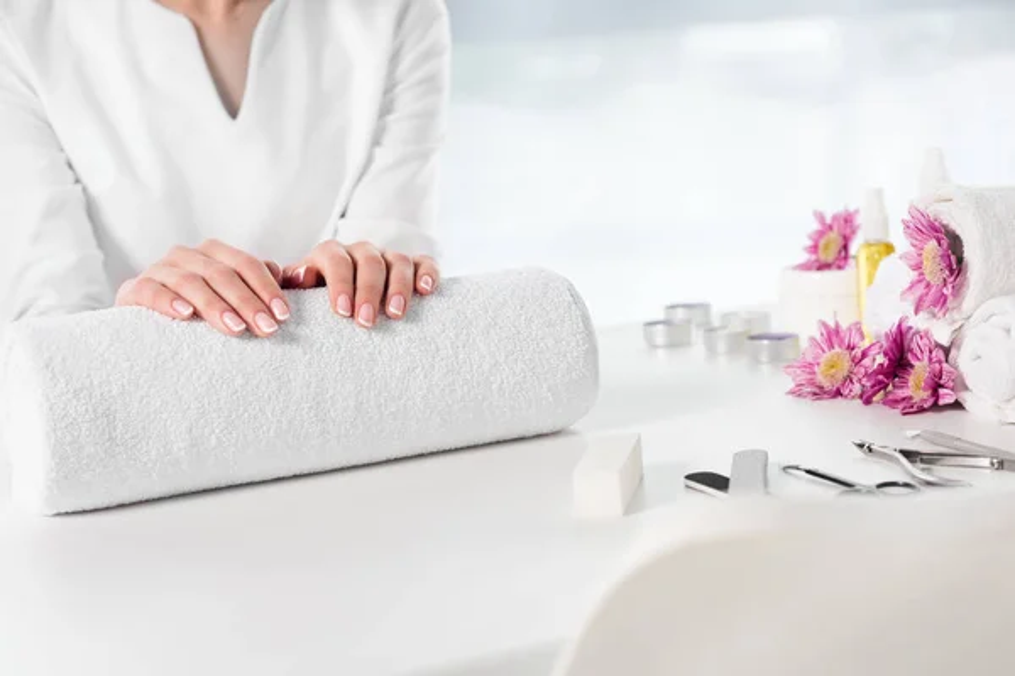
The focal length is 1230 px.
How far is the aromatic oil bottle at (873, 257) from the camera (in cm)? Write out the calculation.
Edge pixels: (875, 187), (862, 326)
Actual size ≈ 14.7 cm
Apparent size = √((875 − 862)² + (326 − 187)²) = 140 px
Distance = focal length × actual size ÷ apparent size = 1230 × 14.7 ÷ 140 = 129.2 cm
